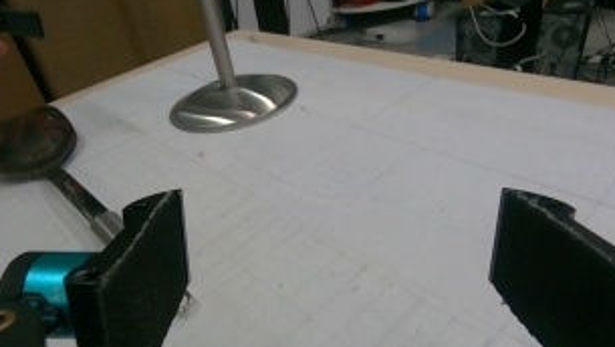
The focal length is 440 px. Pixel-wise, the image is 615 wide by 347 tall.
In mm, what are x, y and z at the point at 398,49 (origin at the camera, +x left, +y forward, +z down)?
(-471, 2342, -644)

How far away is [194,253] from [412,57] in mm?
382

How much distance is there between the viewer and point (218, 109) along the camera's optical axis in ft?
1.556

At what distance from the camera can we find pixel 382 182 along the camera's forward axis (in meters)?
0.327

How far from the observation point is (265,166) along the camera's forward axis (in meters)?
0.375

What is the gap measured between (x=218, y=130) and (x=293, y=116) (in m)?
0.077

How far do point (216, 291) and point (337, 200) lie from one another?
0.359 feet

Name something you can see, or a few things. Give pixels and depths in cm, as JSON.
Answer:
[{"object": "spoon", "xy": [39, 160], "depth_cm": 42.7}]

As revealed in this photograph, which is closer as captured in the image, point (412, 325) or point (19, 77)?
point (412, 325)

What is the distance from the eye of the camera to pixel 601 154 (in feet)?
1.030

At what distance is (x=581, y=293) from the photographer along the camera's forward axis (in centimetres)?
7.5

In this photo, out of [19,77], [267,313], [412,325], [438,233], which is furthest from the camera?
[19,77]

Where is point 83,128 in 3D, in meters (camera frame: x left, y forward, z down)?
(0.267, 0.516, -0.054)

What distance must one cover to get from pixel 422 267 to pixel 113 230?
0.694 feet

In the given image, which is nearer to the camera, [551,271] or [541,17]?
[551,271]

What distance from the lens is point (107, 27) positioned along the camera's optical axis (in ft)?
4.353

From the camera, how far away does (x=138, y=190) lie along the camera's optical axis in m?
0.373

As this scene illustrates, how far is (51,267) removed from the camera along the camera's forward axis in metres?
0.075
